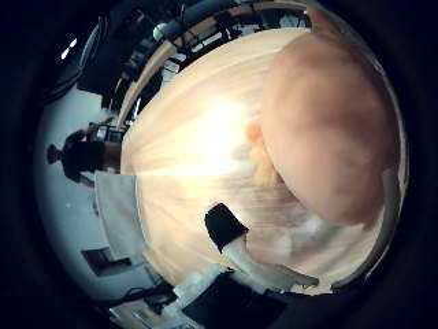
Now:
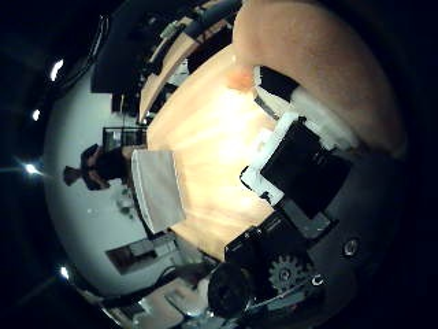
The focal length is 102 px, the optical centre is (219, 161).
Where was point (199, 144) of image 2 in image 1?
[155, 184]
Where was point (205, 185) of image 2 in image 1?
[162, 232]
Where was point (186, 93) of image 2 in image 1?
[154, 111]
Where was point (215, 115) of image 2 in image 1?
[173, 154]
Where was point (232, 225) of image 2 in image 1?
[189, 277]
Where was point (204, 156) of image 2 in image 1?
[160, 202]
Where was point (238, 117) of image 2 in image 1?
[197, 168]
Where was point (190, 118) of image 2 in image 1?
[152, 146]
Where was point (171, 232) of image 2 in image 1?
hidden
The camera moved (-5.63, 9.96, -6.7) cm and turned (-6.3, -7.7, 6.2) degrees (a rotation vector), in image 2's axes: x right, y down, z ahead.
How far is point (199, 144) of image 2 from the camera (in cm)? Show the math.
In image 1: (155, 184)
Lens distortion: too large to triangulate
Estimated depth ≈ 31.9 cm
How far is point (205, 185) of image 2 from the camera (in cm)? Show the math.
In image 1: (162, 232)
Lens distortion: too large to triangulate
Estimated depth ≈ 31.7 cm
